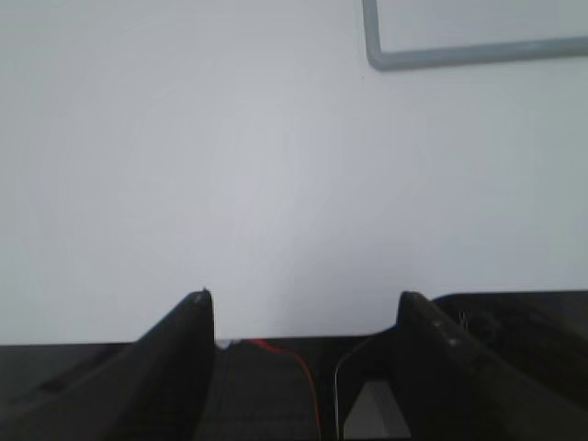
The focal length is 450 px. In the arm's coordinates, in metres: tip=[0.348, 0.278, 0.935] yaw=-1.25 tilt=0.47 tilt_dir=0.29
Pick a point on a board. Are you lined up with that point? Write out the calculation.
Board: pixel (459, 51)
Where the gripper would land: (296, 288)
Offset right in the picture: about 0.106 m
Offset up in the picture: about 0.158 m
Picture right, in the arm's axes = (cos(yaw), sin(yaw)) = (cos(-1.25), sin(-1.25)) = (0.315, -0.949)
Picture up, in the arm's axes = (-sin(yaw), cos(yaw)) = (0.949, 0.315)
Move = offset right * picture right + offset up * picture up = 0.106 * (0.315, -0.949) + 0.158 * (0.949, 0.315) = (0.183, -0.051) m
Goal = tip + move = (0.348, 0.278) + (0.183, -0.051) = (0.531, 0.227) m
Length of the move = sqrt(0.183^2 + (-0.051)^2) = 0.190 m
Lined up (within 0.02 m)? 0.190 >= 0.02, so no
